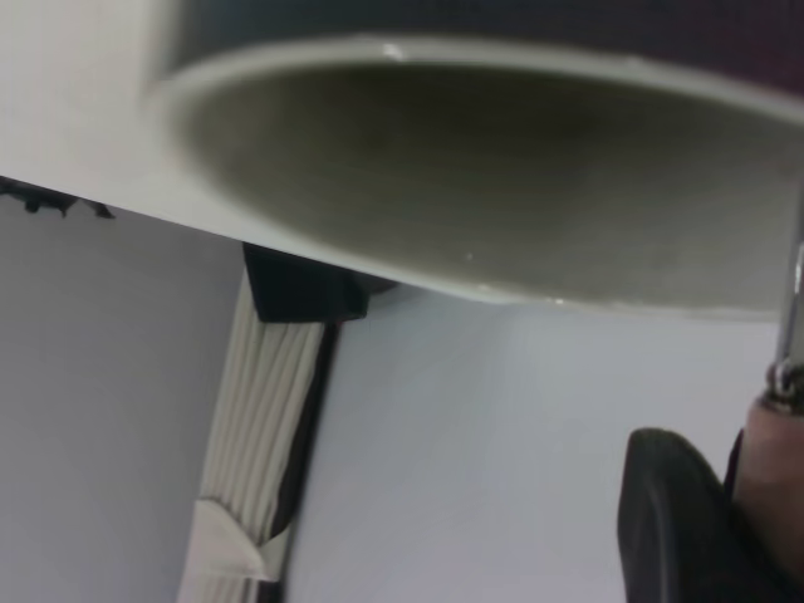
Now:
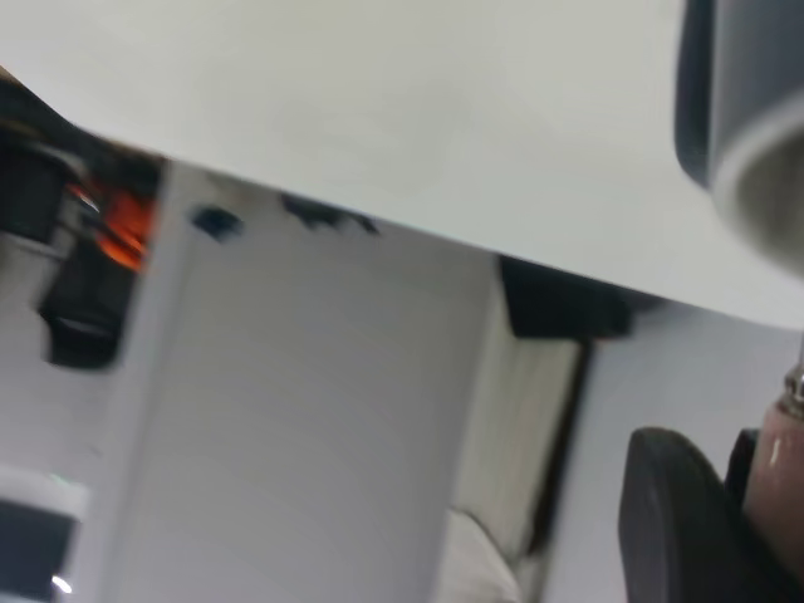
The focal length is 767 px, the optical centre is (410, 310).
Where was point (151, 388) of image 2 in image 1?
out of view
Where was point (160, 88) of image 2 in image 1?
out of view
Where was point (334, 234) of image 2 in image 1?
[58, 216]
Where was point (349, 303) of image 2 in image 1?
[80, 291]
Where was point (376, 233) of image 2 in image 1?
[109, 215]
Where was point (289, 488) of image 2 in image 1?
[13, 495]
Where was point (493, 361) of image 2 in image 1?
[239, 347]
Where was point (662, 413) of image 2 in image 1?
[395, 389]
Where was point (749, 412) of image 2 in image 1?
[463, 383]
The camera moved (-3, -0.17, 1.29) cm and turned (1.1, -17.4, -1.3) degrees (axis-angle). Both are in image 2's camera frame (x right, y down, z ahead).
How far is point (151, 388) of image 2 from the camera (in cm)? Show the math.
Match in image 1: out of view, so can't triangulate
Depth ≈ 142.3 cm
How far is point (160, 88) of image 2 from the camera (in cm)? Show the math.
Match in image 1: out of view, so can't triangulate
Depth ≈ 43.0 cm
